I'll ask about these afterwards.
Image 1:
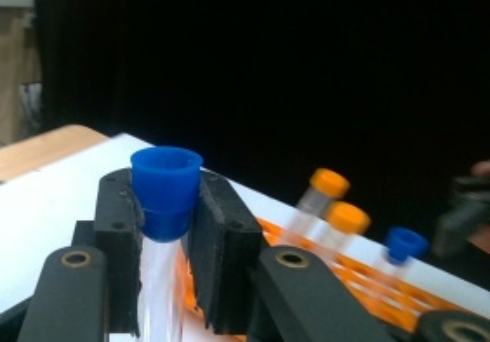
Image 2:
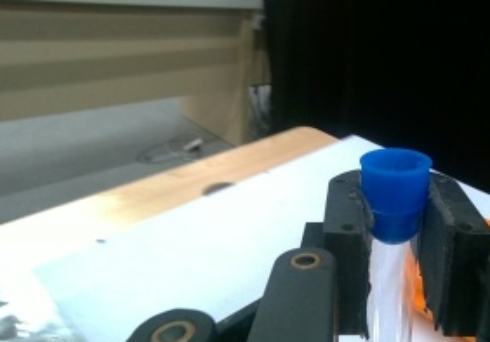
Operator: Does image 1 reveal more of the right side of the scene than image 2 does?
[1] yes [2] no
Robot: 1
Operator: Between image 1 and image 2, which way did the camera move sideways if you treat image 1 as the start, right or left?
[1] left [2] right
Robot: 1
